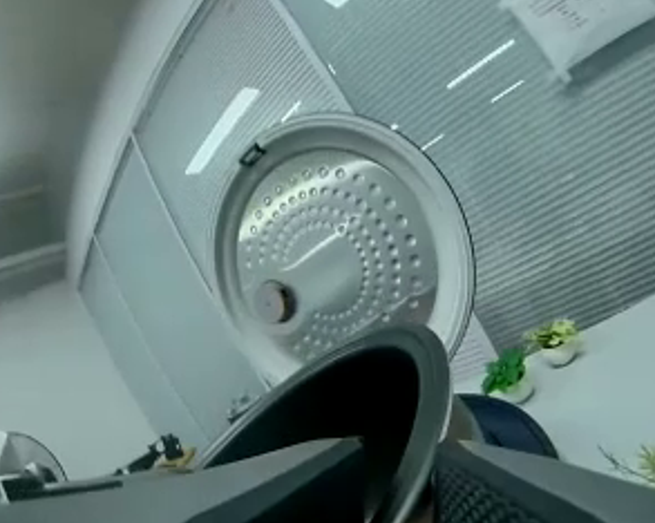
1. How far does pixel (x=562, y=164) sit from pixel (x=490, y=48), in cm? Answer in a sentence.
Going straight from pixel (x=490, y=48) to pixel (x=562, y=164) covers 35.4 centimetres.
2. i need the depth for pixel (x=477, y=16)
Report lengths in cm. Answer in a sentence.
Seen from the camera, pixel (x=477, y=16) lies at a depth of 71.2 centimetres.
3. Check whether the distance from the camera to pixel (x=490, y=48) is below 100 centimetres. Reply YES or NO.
YES
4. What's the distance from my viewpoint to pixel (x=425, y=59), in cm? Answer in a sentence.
The z-distance from the camera to pixel (x=425, y=59) is 82.3 centimetres.
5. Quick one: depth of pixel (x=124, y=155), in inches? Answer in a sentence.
Measured from the camera, pixel (x=124, y=155) is 73.1 inches away.
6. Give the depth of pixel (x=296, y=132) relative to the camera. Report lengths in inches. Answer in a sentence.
Pixel (x=296, y=132) has a depth from the camera of 11.2 inches.
